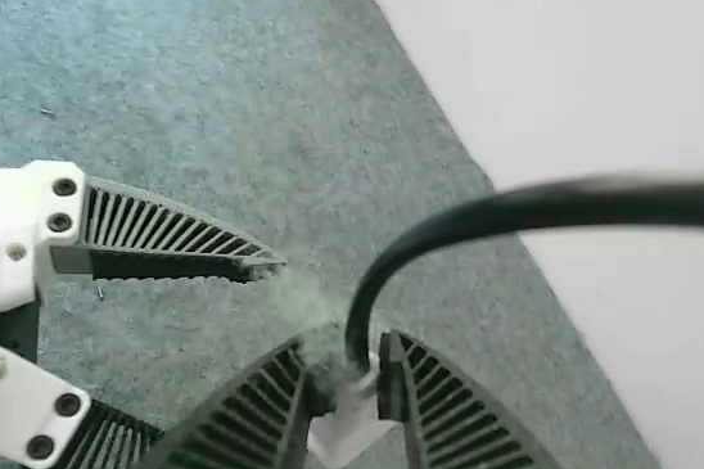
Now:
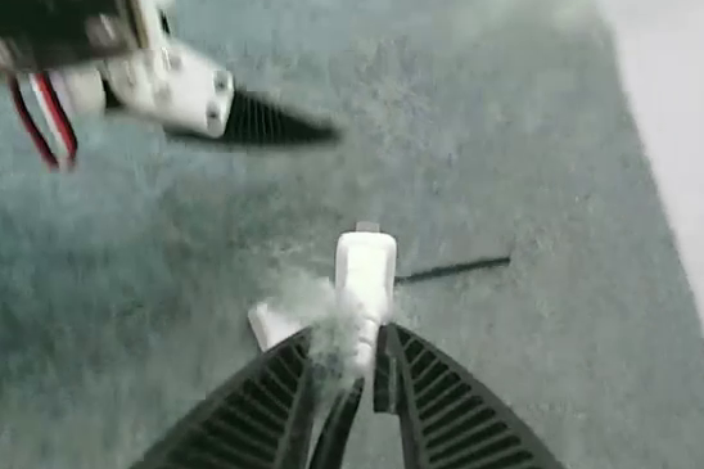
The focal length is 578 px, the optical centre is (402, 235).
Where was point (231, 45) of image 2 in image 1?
hidden
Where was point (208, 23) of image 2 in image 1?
hidden
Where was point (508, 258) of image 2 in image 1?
hidden
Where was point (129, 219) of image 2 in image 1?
hidden
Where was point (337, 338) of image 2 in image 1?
moved
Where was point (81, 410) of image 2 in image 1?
out of view
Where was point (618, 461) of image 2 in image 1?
out of view
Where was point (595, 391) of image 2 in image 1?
out of view
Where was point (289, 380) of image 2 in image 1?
on the gripper
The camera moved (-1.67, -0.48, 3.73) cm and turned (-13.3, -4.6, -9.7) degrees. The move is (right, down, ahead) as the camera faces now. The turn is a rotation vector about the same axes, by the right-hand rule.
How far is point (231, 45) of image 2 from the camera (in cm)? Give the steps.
Same point in image 1: hidden, so can't triangulate
Depth ≈ 37.0 cm
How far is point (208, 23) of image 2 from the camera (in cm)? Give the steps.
Same point in image 1: hidden, so can't triangulate
Depth ≈ 36.7 cm
